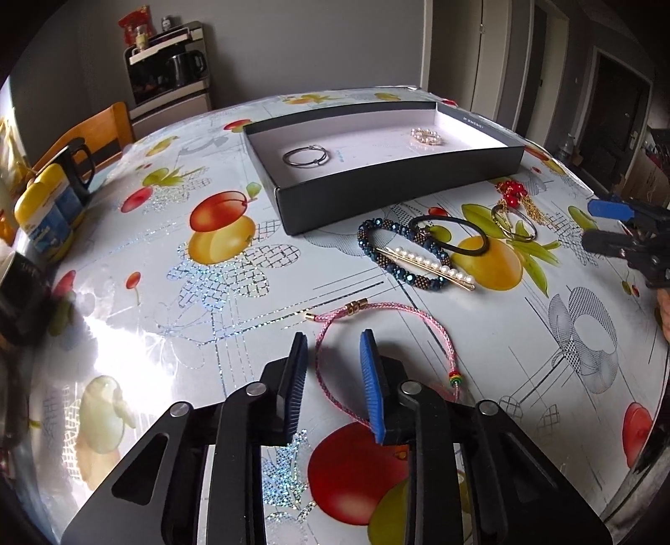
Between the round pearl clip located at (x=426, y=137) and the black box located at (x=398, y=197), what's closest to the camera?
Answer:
Closer: the black box
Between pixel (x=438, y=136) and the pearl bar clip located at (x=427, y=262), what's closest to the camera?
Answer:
Closer: the pearl bar clip located at (x=427, y=262)
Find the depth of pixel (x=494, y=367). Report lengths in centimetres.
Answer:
Depth: 11.6 centimetres.
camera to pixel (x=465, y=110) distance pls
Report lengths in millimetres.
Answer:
Estimated at 443 millimetres.
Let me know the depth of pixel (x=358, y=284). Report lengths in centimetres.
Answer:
It's about 15.5 centimetres away.
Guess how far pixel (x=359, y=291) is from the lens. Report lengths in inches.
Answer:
I'd estimate 6.0 inches.
